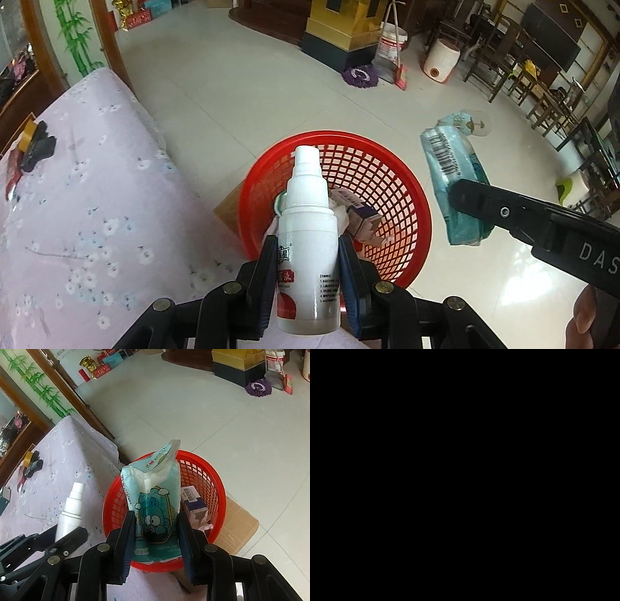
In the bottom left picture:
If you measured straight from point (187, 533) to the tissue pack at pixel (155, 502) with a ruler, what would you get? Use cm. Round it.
Roughly 3 cm.

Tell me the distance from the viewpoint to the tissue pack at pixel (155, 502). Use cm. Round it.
Roughly 11 cm.

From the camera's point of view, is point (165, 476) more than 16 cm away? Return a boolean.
False

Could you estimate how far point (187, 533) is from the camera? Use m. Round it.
Roughly 0.09 m.

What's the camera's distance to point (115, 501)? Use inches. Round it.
Roughly 12 in.

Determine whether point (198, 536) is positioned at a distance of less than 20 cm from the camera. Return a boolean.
True

